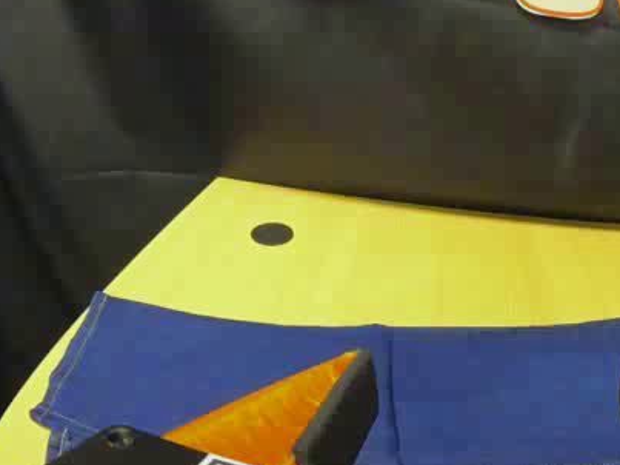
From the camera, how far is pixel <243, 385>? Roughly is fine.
around 16 in
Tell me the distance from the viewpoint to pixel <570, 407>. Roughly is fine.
around 15 in
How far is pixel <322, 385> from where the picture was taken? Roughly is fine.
around 5 in
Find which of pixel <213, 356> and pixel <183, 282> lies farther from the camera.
pixel <183, 282>
